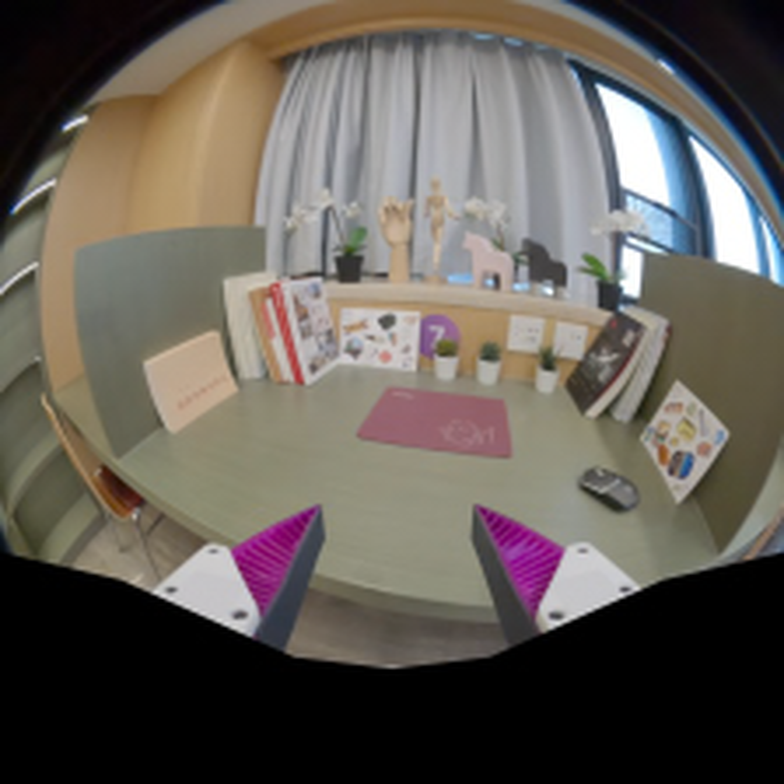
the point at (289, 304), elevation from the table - 7.5 inches
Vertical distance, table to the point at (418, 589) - 0.0 inches
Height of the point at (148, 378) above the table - 4.6 inches
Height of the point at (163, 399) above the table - 2.7 inches
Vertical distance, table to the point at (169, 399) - 2.4 inches
